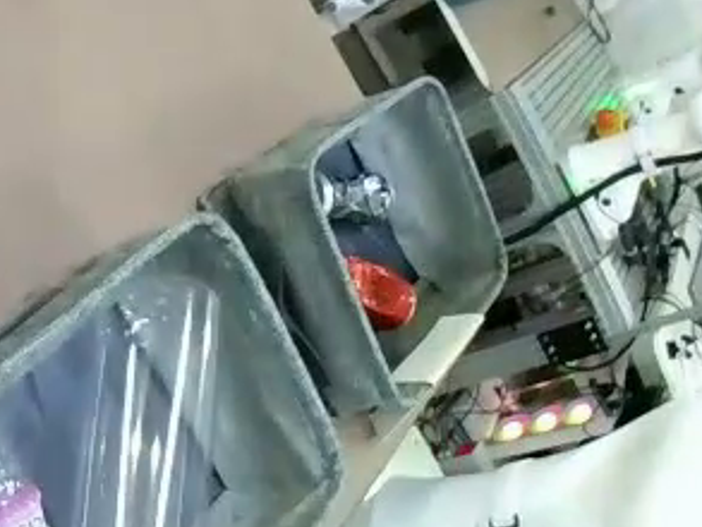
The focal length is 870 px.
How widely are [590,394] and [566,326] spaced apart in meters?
0.161

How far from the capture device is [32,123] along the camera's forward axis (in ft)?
1.914

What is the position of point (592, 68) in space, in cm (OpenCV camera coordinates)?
(65.3, -52.9, 224.9)

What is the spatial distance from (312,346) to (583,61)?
1.754 m

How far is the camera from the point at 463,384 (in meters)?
2.098

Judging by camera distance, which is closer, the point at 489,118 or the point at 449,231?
the point at 449,231

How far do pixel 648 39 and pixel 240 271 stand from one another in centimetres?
239.8

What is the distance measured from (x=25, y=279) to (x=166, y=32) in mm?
289

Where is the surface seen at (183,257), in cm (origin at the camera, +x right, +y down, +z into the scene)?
(-10.9, -0.5, 56.0)

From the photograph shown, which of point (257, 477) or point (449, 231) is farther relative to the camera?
point (449, 231)

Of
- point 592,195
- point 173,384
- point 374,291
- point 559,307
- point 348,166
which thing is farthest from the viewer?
point 559,307

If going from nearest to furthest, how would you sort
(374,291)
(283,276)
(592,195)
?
(283,276), (374,291), (592,195)

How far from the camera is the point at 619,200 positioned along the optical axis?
178.6 cm

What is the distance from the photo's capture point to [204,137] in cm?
72.1

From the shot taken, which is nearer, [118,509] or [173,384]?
[118,509]

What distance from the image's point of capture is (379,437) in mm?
747

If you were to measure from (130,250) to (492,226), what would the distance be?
468 millimetres

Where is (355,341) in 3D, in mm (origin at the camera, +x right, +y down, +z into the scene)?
(4, 59, 663)

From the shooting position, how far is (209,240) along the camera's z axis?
546 mm

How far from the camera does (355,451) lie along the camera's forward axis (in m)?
0.727

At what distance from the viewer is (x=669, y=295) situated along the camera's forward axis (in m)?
1.947

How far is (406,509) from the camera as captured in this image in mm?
913

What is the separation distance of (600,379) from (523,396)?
0.190 meters
